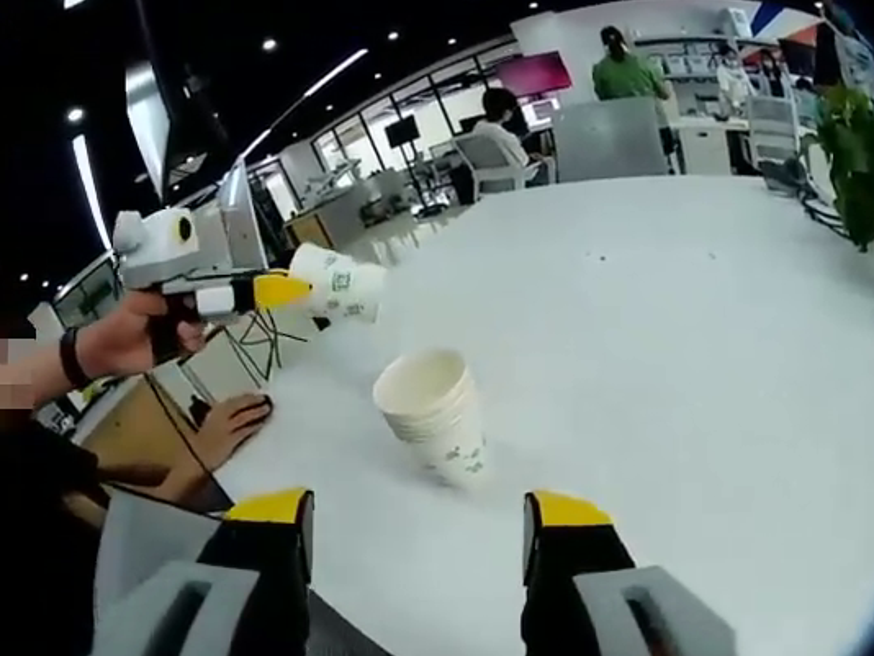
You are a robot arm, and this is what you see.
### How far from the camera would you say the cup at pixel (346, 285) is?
approximately 29.3 cm

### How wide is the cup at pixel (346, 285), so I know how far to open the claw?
approximately 5.7 cm

